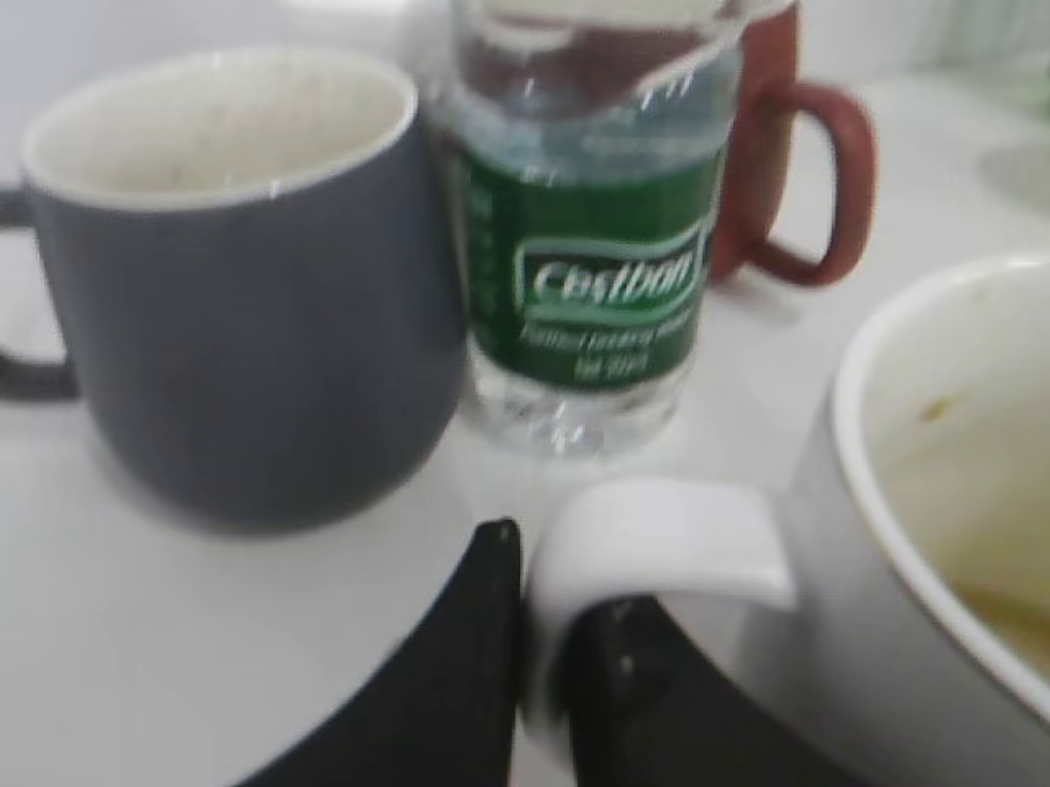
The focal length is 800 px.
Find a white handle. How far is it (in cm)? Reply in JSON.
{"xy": [635, 536], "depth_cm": 8.9}
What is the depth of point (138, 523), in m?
0.191
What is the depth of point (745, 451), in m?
0.206
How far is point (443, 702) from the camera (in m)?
0.073
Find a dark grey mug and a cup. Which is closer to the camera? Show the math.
Dark grey mug: pixel (232, 209), depth ≈ 13.9 cm
Cup: pixel (894, 577), depth ≈ 7.0 cm
Depths: 7.0 < 13.9
Answer: cup
